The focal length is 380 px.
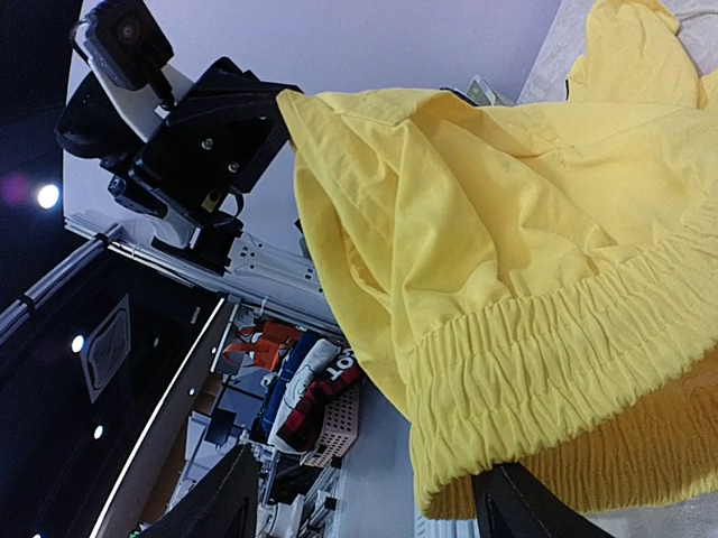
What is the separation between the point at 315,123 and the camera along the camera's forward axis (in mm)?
144

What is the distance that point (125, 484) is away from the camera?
3.364 meters

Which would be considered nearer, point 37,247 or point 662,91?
point 662,91

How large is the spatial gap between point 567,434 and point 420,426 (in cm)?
3.9

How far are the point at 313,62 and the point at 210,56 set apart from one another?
0.210 m

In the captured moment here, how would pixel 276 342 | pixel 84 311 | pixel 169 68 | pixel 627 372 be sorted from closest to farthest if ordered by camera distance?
1. pixel 627 372
2. pixel 169 68
3. pixel 276 342
4. pixel 84 311

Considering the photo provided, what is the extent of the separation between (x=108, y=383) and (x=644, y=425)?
4.530 metres

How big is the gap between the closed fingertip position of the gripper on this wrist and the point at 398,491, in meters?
0.464

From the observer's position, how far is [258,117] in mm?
170

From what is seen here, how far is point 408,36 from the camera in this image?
58.9 centimetres

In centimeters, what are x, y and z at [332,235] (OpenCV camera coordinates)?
(-1.3, -1.5, 17.7)

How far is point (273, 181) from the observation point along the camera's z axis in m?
0.733

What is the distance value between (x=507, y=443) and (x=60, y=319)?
3602 millimetres

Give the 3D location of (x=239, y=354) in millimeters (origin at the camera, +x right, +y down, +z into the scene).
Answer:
(-368, 264, 1102)

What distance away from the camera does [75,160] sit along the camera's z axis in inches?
27.95

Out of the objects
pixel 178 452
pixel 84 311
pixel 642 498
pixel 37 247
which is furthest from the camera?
pixel 178 452

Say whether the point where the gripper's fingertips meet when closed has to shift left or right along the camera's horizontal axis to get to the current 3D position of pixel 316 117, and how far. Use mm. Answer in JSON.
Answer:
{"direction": "left", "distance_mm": 19}

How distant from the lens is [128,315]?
141.10 inches

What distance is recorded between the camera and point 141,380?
162.71 inches

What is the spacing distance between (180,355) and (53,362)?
201.7cm

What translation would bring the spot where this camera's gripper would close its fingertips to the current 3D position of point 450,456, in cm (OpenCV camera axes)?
(2.1, -0.7, -0.9)

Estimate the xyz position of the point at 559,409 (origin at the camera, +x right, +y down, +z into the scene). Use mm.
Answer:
(48, 34, 80)

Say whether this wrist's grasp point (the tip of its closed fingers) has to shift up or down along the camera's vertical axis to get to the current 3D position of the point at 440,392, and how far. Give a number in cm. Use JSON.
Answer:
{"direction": "up", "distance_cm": 2.0}

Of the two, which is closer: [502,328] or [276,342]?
[502,328]

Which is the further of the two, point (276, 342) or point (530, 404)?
point (276, 342)

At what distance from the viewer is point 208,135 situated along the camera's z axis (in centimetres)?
18.8

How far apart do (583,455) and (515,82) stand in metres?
0.661
